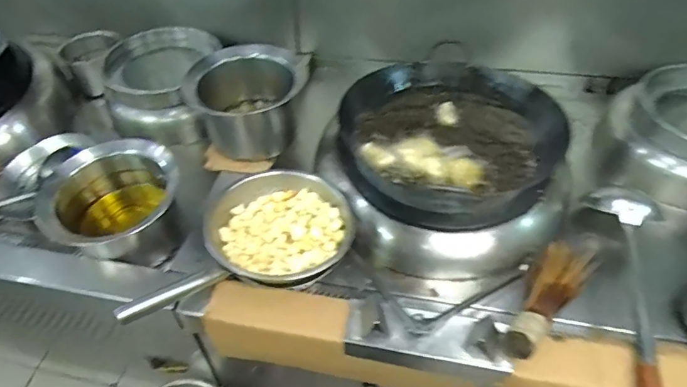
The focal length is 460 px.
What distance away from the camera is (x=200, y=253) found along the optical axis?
0.921 metres

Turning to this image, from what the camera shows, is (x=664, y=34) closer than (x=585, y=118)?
No

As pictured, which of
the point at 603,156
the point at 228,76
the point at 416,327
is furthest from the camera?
the point at 603,156

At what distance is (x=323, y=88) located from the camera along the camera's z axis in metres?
1.557

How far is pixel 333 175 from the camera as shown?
103.3 centimetres

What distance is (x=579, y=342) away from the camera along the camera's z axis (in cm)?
78.8

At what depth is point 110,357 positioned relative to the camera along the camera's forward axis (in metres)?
1.755

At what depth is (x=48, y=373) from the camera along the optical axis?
1742 mm

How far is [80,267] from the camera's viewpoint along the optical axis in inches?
36.69

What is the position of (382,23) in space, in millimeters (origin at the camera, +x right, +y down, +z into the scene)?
(130, -588, 1640)

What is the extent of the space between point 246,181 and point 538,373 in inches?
25.27

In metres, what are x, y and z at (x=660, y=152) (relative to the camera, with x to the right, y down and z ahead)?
(0.781, -0.100, 1.203)

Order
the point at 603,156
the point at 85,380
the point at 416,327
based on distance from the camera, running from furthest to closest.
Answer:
the point at 85,380, the point at 603,156, the point at 416,327

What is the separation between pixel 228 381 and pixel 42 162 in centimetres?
74.2

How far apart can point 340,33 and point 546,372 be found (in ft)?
4.158

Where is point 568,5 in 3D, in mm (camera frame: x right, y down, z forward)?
(752, -631, 1633)

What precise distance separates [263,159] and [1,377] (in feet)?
4.877

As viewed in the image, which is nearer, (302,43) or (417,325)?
(417,325)

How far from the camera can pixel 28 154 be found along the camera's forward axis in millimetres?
1137

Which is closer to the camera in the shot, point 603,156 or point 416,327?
point 416,327

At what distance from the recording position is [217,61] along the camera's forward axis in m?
1.111

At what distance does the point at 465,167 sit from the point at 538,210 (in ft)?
0.671

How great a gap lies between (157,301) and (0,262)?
427 millimetres
